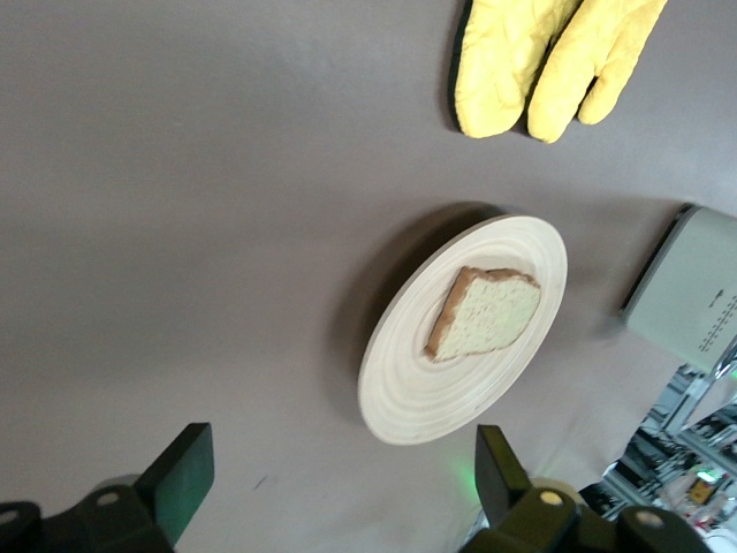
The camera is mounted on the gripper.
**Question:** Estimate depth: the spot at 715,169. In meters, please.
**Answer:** 0.763 meters

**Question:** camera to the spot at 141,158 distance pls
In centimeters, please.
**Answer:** 26.7 centimeters

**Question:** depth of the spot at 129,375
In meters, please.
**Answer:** 0.332 meters

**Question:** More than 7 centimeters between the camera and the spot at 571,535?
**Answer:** yes

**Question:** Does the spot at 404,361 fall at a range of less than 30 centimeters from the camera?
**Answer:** no

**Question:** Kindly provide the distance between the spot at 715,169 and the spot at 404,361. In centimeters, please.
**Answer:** 68.1 centimeters

